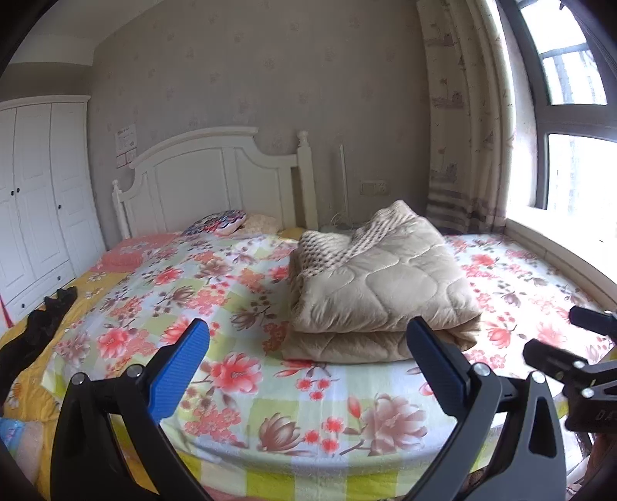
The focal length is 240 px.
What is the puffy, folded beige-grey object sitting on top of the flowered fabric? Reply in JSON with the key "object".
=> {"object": "folded quilt"}
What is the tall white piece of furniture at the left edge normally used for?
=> Storing clothes
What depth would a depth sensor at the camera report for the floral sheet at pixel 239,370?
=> The scene depth at the floral sheet at pixel 239,370 is 30.4 cm.
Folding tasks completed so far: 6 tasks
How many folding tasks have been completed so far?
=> 6 tasks
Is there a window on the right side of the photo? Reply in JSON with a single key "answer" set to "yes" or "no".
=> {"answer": "yes"}
